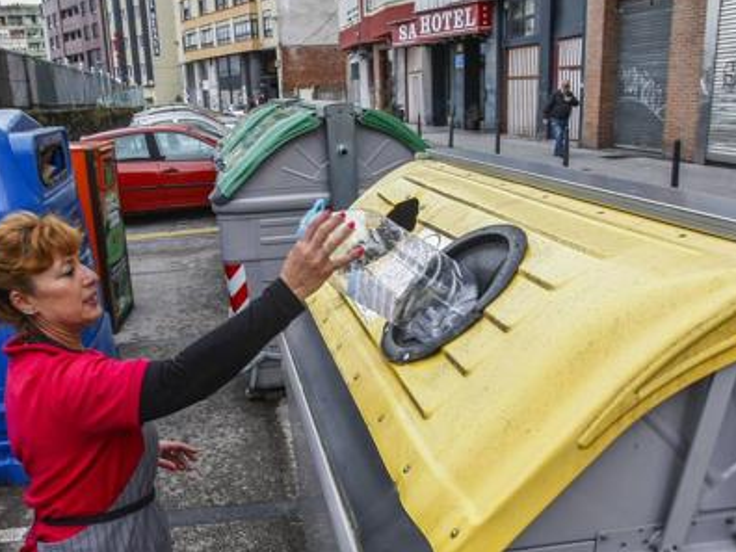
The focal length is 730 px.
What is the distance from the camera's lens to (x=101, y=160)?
6.12 m

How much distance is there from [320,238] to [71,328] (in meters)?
0.64

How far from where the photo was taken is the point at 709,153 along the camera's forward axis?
47.8 ft

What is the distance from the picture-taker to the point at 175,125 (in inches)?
454

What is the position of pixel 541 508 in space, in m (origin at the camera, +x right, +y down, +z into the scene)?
(0.30, 0.41, 1.32)

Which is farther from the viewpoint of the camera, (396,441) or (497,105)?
(497,105)

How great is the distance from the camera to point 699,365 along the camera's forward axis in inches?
53.6

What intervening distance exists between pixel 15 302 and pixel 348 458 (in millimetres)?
890

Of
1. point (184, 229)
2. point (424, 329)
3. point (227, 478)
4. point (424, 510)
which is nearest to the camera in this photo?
point (424, 510)

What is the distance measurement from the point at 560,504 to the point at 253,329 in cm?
70

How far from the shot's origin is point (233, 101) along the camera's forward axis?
67706 millimetres

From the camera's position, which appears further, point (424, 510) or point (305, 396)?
point (305, 396)

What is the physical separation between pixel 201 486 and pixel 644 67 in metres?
15.7

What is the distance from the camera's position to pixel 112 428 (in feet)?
5.00

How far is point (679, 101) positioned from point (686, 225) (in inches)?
590

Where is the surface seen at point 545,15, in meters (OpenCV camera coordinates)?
(4.64, -6.89, 20.07)

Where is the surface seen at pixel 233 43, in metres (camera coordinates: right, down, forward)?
(-12.25, -21.03, 65.45)

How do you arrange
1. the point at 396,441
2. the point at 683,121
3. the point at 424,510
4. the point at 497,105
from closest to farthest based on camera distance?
the point at 424,510 < the point at 396,441 < the point at 683,121 < the point at 497,105

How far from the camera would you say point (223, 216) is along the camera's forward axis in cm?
444

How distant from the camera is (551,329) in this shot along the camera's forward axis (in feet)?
5.16

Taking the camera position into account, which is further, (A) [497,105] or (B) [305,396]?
(A) [497,105]

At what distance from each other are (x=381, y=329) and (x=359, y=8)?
3807cm

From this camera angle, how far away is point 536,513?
1.32 m
